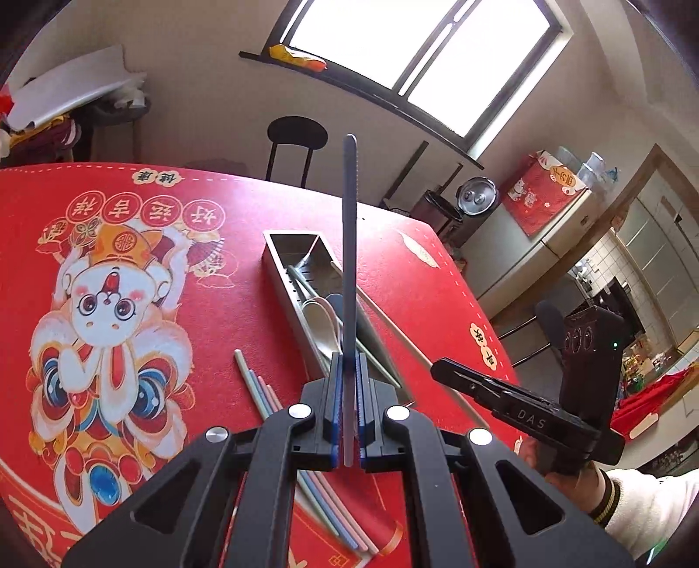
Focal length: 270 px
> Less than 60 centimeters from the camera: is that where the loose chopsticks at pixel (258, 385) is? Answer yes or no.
Yes
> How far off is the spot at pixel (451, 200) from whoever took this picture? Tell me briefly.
About 171.0 centimeters.
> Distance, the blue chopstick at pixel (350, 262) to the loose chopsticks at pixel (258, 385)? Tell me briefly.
Best guess: 20.8 centimeters.
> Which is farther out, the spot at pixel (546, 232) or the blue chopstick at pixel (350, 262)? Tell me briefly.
The spot at pixel (546, 232), it's more distant.
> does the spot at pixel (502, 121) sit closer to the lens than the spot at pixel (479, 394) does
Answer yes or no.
No
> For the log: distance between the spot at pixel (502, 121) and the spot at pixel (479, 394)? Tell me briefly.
Looks like 185.2 centimeters.
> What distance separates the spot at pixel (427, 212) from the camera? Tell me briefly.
About 133.4 centimeters from the camera.
